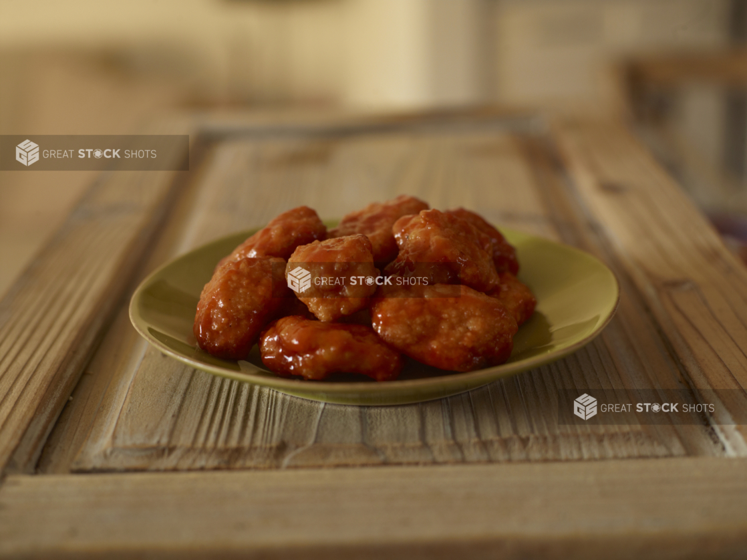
distance from the green plate near 537,339 to the sauced chicken wing near 444,325 is roughly 6.0 cm
The z-distance from the camera to the sauced chicken wing near 444,325 is 46.9 cm.
As far as I can tell, the green plate is 50.7 cm from the camera.
From the camera's viewpoint, the farther of point 661,287 and point 651,420 is point 661,287.
